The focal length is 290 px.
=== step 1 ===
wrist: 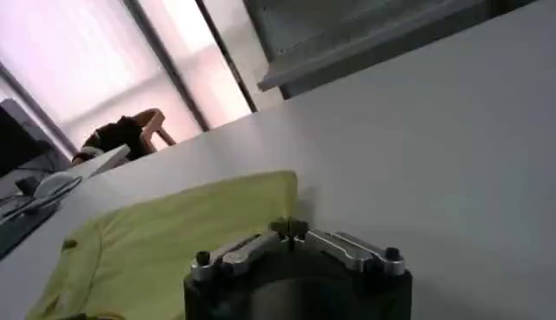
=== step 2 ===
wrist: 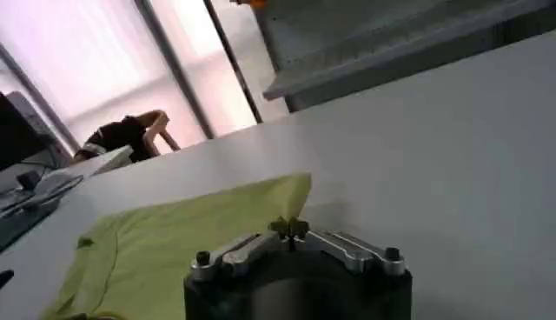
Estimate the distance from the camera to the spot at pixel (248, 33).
152.3cm
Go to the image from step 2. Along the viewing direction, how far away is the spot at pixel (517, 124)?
26.0cm
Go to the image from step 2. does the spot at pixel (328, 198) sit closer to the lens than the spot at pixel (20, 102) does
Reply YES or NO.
YES
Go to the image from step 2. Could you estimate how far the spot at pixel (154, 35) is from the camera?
169.0cm
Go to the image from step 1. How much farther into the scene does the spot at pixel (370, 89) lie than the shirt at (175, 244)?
14.7cm
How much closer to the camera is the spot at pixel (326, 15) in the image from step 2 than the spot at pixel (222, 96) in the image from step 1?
55.7cm
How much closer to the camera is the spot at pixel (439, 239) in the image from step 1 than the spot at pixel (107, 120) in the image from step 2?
194.8cm
